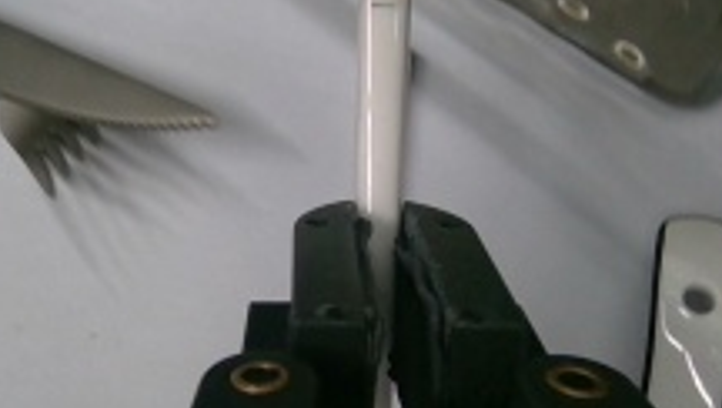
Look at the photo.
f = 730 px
Q1. In this picture, how far from the camera is the spot at <125, 21>? Report lengths in centimetres.
A1. About 20.5 cm.

Q2. Find the distance between the spot at <613, 359> and the camera. Report lengths in centimetres.
A2. About 15.3 cm.

Q3. hey which is further back, the spot at <325, 349> or the spot at <182, 339>
A3. The spot at <182, 339>.

Q4. How far away does the spot at <516, 265> sit from the point where this was shot? Report lengths in centimetres.
A4. About 16.3 cm.

Q5. What distance separates the spot at <599, 195> from the camera? Report lengths in centimetres.
A5. About 16.3 cm.

Q6. I need the actual distance from the spot at <613, 359> to the spot at <516, 265>, not the on-screen one. Report lengths in centimetres.
A6. About 2.7 cm.

Q7. what is distance between the spot at <599, 195> and the spot at <1, 232>
Report lengths in centimetres.
A7. About 15.4 cm.

